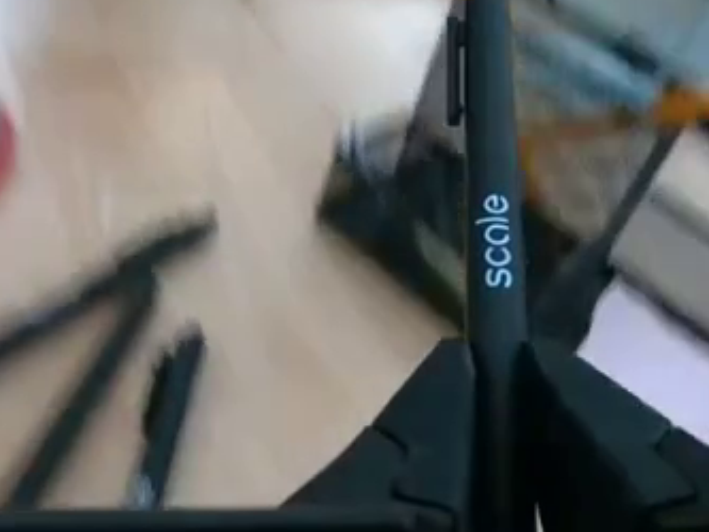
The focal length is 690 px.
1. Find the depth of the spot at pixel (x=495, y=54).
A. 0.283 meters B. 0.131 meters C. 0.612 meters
B.
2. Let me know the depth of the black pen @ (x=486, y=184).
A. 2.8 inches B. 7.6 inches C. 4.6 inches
C.
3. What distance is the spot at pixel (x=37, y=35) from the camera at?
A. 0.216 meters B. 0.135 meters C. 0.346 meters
C.
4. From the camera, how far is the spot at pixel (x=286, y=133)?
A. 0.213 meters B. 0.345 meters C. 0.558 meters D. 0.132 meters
B.
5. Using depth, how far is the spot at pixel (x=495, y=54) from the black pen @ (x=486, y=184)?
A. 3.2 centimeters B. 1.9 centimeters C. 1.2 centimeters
A.
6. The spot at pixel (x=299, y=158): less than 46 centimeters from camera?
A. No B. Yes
B.
